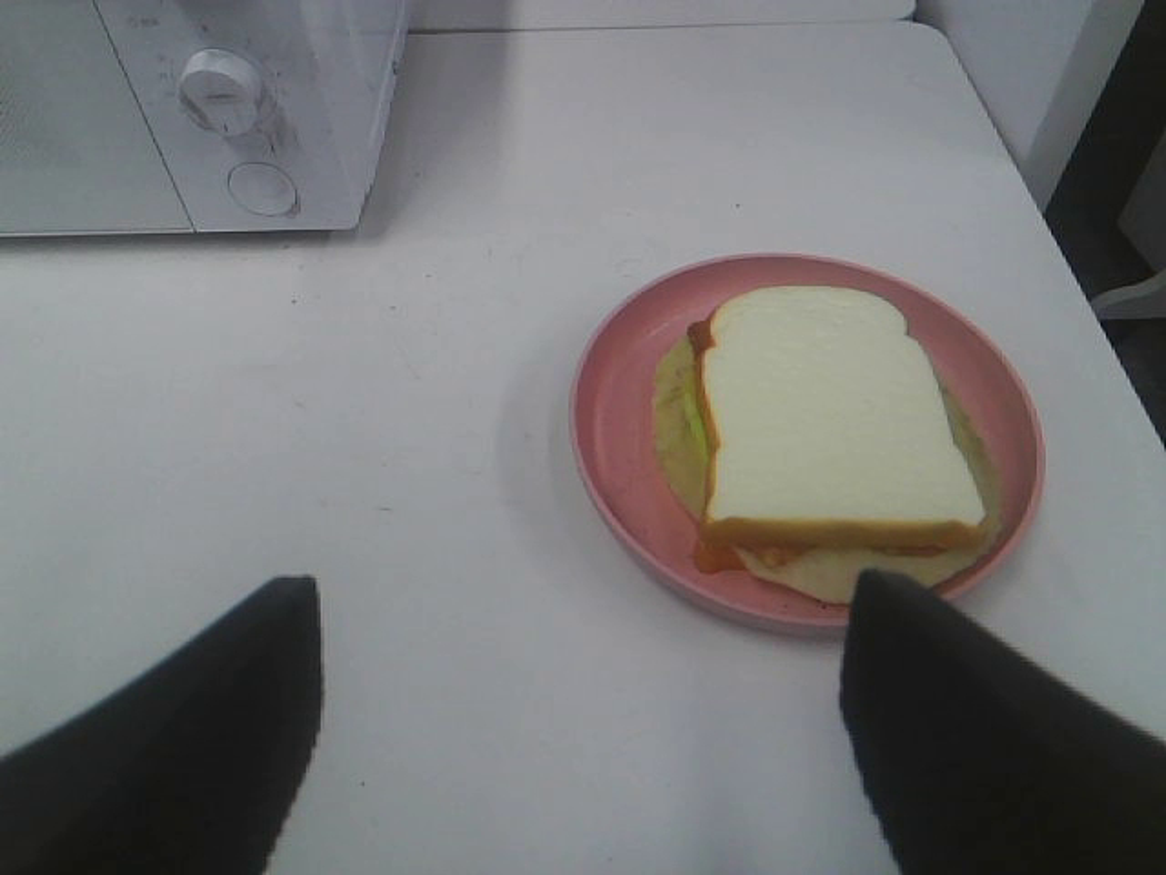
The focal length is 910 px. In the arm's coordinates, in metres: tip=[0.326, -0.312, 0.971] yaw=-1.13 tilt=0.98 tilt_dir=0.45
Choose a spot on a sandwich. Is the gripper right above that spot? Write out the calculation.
Sandwich: at (829, 440)
Where the gripper would land: below the picture
Error right in the picture ≈ 0.101 m
Error up in the picture ≈ 0.154 m
Picture right, in the arm's axes = (cos(yaw), sin(yaw)) = (cos(-1.13), sin(-1.13)) = (0.427, -0.904)
Picture up, in the arm's axes = (-sin(yaw), cos(yaw)) = (0.904, 0.427)
Move = error right * picture right + error up * picture up = 0.101 * (0.427, -0.904) + 0.154 * (0.904, 0.427) = (0.182, -0.026) m
Target = tip + move = (0.326, -0.312) + (0.182, -0.026) = (0.508, -0.338) m
Distance to move = sqrt(0.182^2 + (-0.026)^2) = 0.184 m
Lined up (within 0.02 m)? 0.184 >= 0.02, so no
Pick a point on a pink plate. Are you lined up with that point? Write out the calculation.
Pink plate: at (620, 411)
Where the gripper would land: below the picture
Error right in the picture ≈ 0.020 m
Error up in the picture ≈ 0.199 m
Picture right, in the arm's axes = (cos(yaw), sin(yaw)) = (cos(-1.13), sin(-1.13)) = (0.427, -0.904)
Picture up, in the arm's axes = (-sin(yaw), cos(yaw)) = (0.904, 0.427)
Move = error right * picture right + error up * picture up = 0.020 * (0.427, -0.904) + 0.199 * (0.904, 0.427) = (0.188, 0.067) m
Target = tip + move = (0.326, -0.312) + (0.188, 0.067) = (0.514, -0.245) m
Distance to move = sqrt(0.188^2 + 0.067^2) = 0.200 m
Lined up (within 0.02 m)? 0.200 >= 0.02, so no
